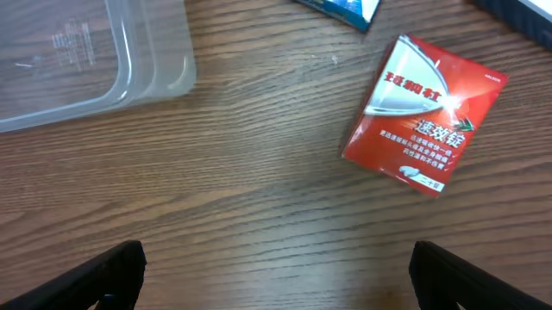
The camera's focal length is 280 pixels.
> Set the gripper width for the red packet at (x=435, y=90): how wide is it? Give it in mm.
69 mm
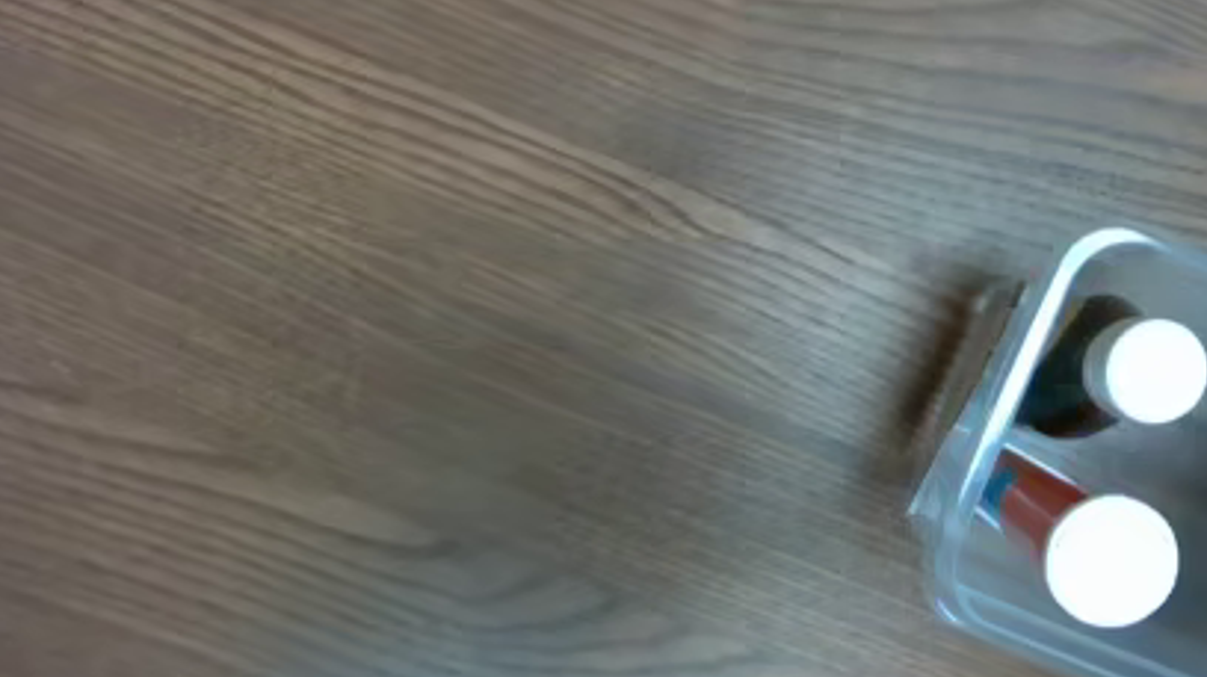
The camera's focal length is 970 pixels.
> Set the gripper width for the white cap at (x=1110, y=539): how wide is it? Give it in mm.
34 mm
